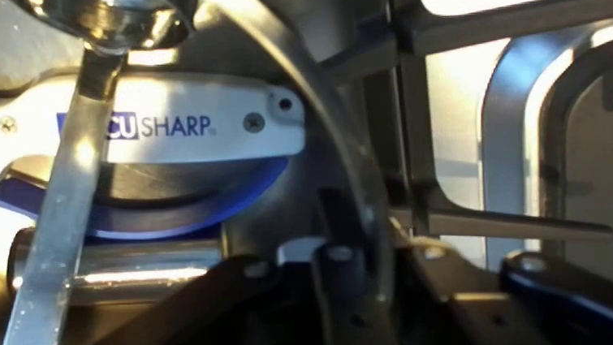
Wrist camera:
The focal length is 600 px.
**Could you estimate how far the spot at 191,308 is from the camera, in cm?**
11

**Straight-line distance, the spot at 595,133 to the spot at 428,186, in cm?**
9

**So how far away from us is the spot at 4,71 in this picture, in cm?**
20

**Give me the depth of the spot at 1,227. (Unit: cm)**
22

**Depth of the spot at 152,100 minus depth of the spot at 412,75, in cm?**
-6

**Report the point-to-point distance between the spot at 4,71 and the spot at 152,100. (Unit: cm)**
6

